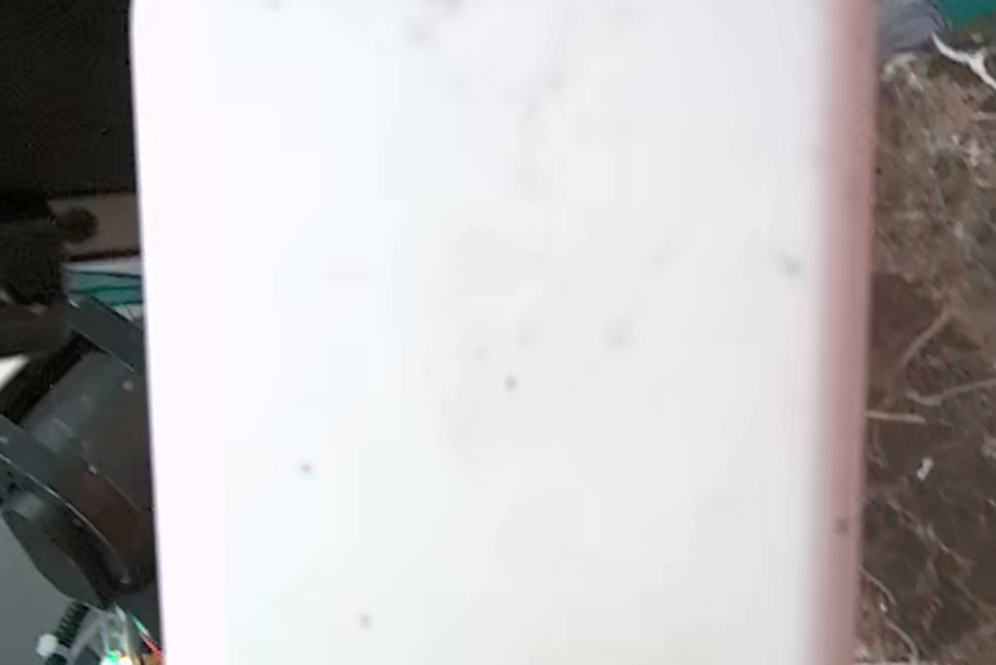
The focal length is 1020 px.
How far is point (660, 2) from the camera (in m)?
0.068
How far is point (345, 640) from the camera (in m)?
0.073
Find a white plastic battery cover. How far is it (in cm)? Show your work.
Pixel: (503, 94)
Edge pixels: (164, 602), (854, 602)
Apparent size = 854 − 164 = 690 px
True size ≈ 5.0 cm
Distance from the camera = focal length × true size / apparent size = 1020 × 5.0 / 690 = 7.4 cm
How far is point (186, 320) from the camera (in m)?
0.071
